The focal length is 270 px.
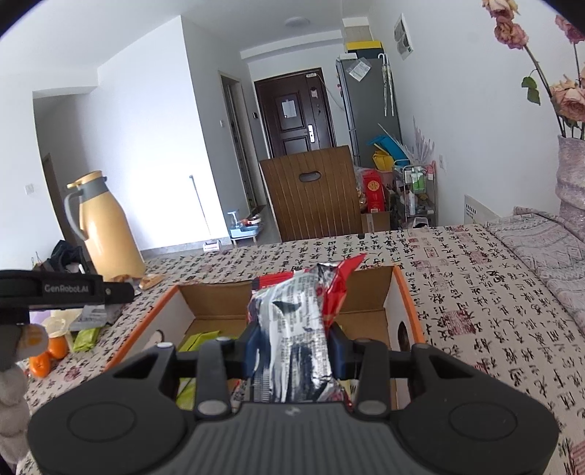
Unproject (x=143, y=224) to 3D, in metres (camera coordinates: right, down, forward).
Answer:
(-1.866, -0.488, 2.982)

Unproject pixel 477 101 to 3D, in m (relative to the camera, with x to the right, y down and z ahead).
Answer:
(0.833, -0.736, 0.852)

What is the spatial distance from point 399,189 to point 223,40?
10.821ft

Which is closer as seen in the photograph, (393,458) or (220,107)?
(393,458)

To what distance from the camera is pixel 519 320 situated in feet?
0.875

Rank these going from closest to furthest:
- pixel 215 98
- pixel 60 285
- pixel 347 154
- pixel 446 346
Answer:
pixel 60 285
pixel 446 346
pixel 347 154
pixel 215 98

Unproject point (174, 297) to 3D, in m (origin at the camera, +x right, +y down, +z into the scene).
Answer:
(-0.182, 0.051, 0.387)

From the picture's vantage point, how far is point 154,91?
2186 millimetres

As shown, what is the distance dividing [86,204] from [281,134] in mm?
4372

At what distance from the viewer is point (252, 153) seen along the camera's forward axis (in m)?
3.798

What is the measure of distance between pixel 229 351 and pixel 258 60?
5039mm

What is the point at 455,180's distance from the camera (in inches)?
54.05

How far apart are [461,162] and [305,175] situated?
2.992 feet

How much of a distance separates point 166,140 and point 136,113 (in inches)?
22.10

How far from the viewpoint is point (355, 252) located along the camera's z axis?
54.2 cm

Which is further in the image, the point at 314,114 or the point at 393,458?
the point at 314,114

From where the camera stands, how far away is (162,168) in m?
2.607

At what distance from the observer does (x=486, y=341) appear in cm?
26.0

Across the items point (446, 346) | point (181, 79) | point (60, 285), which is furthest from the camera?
point (181, 79)

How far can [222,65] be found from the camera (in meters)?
2.831

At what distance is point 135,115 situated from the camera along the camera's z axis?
2.324 m

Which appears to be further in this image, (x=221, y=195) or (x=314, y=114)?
(x=314, y=114)

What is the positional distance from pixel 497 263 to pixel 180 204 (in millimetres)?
2969
